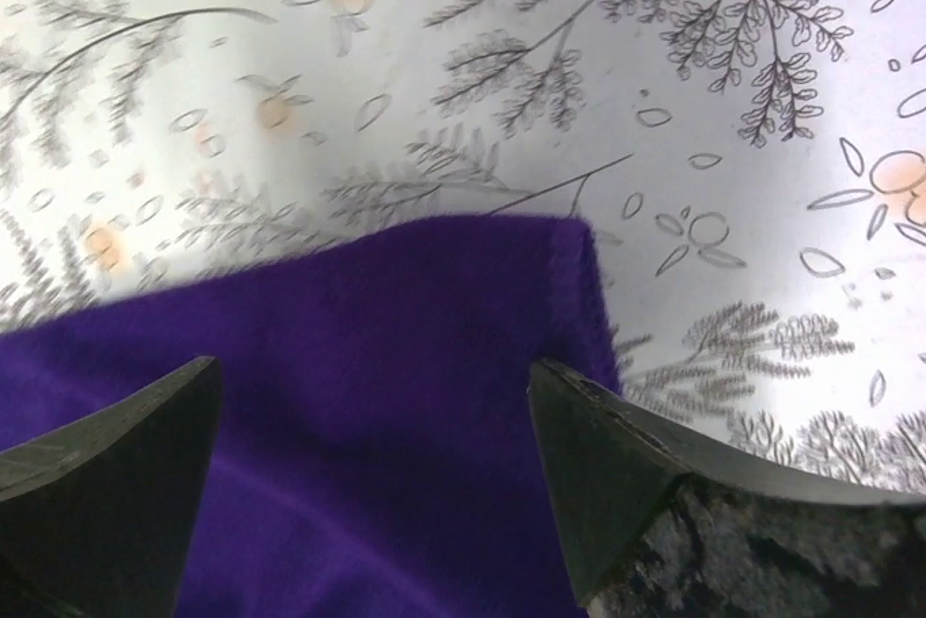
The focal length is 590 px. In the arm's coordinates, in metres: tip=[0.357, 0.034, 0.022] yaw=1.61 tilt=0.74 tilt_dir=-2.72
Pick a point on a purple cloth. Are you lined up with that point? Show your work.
Purple cloth: at (378, 511)
Spot straight below the gripper: (393, 351)
Offset right in the image ≈ -0.004 m
Offset up in the image ≈ -0.048 m
Image right, in the arm's axes = (cos(yaw), sin(yaw)) = (cos(1.61), sin(1.61)) = (-0.039, 0.999)
Image up, in the arm's axes = (-sin(yaw), cos(yaw)) = (-0.999, -0.039)
Move = offset right × image right + offset up × image up = -0.004 × (-0.039, 0.999) + (-0.048) × (-0.999, -0.039) = (0.048, -0.002) m
New position = tip + move = (0.357, 0.034) + (0.048, -0.002) = (0.405, 0.032) m
Distance to move = √(0.048² + (-0.002)²) = 0.048 m
Lined up (within 0.02 m)? 0.048 ≥ 0.02, so no
